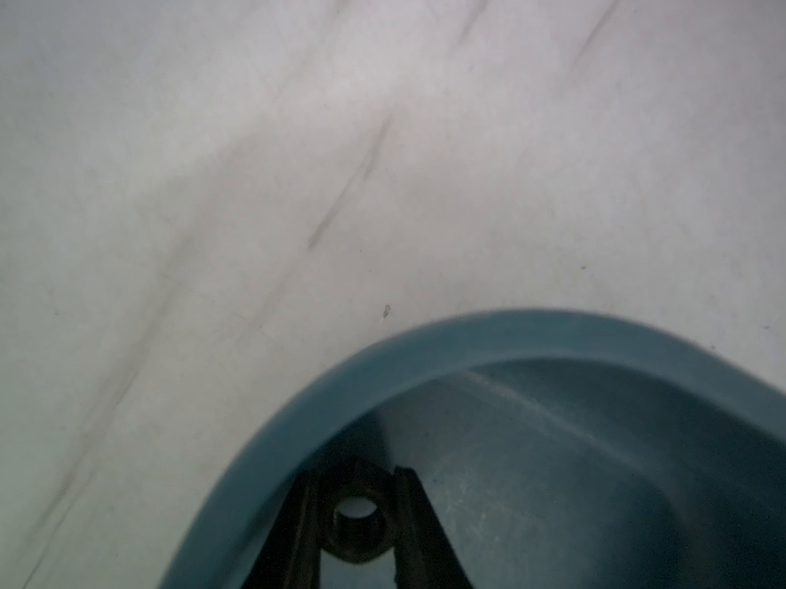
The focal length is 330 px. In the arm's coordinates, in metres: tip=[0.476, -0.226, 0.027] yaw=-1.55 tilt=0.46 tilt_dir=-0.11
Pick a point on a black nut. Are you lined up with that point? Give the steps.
Black nut: pixel (357, 538)
Spot straight below the gripper: (349, 483)
Error right in the image ~ 0.002 m
Error up in the image ~ -0.013 m
Image right, in the arm's axes = (cos(yaw), sin(yaw)) = (cos(-1.55), sin(-1.55)) = (0.021, -1.000)
Image up, in the arm's axes = (-sin(yaw), cos(yaw)) = (1.000, 0.021)
Move = error right * image right + error up * image up = 0.002 * (0.021, -1.000) + (-0.013) * (1.000, 0.021) = (-0.013, -0.002) m
Target = tip + move = (0.476, -0.226) + (-0.013, -0.002) = (0.463, -0.228) m
Length of the move = sqrt((-0.013)**2 + (-0.002)**2) = 0.013 m
Lined up (within 0.02 m)? 0.013 < 0.02, so yes
